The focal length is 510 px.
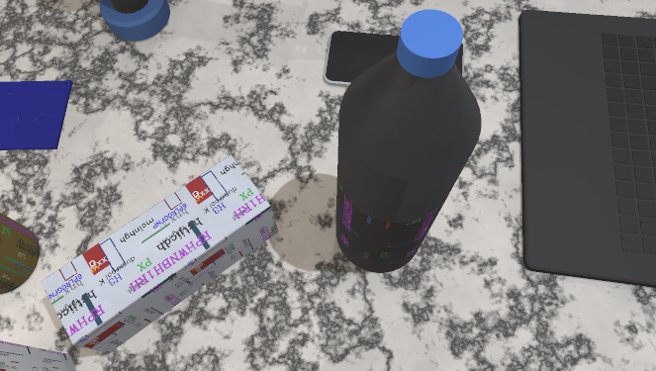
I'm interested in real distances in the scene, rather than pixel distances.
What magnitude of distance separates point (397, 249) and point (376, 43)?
28.8cm

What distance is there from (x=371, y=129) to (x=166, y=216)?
247 mm

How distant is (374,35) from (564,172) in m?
0.265

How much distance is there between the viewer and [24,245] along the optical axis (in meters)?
0.497

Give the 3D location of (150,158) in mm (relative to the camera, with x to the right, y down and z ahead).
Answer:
(-203, -31, 575)

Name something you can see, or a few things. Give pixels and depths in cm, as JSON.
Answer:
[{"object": "laptop", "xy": [616, 148], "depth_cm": 56.2}, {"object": "tile", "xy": [27, 116], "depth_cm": 59.3}, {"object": "bottle", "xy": [403, 143], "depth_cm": 29.4}]

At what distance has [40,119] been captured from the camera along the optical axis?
59.1 cm

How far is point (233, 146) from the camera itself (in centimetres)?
58.0

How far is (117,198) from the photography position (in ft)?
1.823

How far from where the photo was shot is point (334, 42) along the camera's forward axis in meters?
0.626

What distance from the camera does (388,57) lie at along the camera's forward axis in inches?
11.43

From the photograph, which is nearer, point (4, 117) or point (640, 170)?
point (640, 170)

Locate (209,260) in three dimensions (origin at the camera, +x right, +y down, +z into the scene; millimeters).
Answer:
(-111, 70, 474)

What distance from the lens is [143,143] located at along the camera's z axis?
0.582 metres

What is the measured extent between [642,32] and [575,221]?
0.261m

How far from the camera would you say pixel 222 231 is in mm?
458
